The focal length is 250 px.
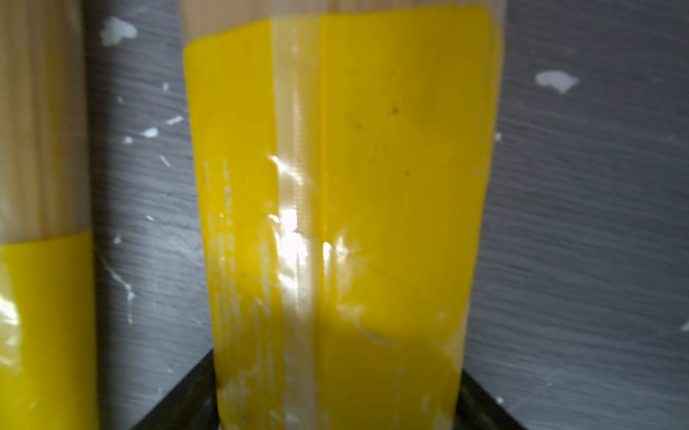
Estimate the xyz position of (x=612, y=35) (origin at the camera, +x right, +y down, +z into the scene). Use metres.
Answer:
(0.079, -0.050, 0.079)

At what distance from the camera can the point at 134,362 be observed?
0.089 metres

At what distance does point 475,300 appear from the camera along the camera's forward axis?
0.307 ft

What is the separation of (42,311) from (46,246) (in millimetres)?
18

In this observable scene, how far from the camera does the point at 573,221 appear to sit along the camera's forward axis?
90mm

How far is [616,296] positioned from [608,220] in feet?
0.092

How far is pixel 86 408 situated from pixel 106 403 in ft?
0.055

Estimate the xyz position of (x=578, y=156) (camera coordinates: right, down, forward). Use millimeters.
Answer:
(76, -18, 86)

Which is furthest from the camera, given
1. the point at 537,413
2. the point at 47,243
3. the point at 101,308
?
the point at 537,413

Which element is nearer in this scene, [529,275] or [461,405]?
[461,405]

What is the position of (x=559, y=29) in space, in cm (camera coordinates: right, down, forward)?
(6.3, -5.2, 7.8)

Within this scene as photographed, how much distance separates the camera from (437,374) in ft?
0.215

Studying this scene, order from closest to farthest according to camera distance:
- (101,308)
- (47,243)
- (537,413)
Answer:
1. (47,243)
2. (101,308)
3. (537,413)

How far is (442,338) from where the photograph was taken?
64mm

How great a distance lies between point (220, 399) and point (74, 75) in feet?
0.318

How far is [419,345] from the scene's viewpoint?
62mm

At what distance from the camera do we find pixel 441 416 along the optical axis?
0.069 meters

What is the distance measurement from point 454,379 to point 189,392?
0.073 metres

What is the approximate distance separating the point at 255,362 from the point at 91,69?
95mm

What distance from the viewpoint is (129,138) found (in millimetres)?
74

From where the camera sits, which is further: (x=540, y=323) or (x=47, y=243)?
(x=540, y=323)

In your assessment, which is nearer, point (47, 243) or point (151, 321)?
point (47, 243)

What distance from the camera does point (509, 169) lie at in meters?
0.085
